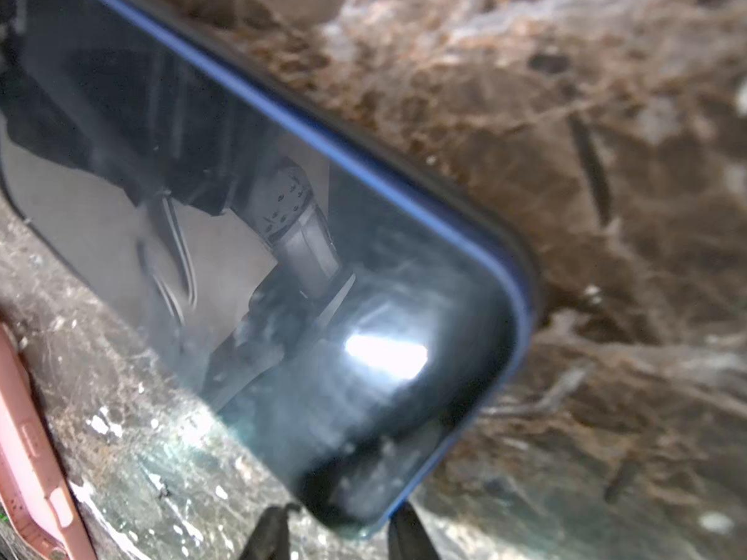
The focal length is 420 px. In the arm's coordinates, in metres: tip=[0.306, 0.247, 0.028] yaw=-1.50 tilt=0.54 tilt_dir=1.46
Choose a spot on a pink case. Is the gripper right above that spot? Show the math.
Pink case: pixel (2, 378)
Spot straight below the gripper: (337, 521)
Error right in the image ≈ -0.168 m
Error up in the image ≈ -0.018 m (measured parallel to the ground, though from here the point appears above the landing spot)
Image right, in the arm's axes = (cos(yaw), sin(yaw)) = (cos(-1.50), sin(-1.50)) = (0.071, -0.997)
Image up, in the arm's axes = (-sin(yaw), cos(yaw)) = (0.997, 0.071)
Move = error right × image right + error up × image up = -0.168 × (0.071, -0.997) + (-0.018) × (0.997, 0.071) = (-0.030, 0.166) m
Goal = tip + move = (0.306, 0.247) + (-0.030, 0.166) = (0.276, 0.413) m
Distance to move = √((-0.030)² + 0.166²) = 0.169 m
Lined up (within 0.02 m)? 0.169 ≥ 0.02, so no
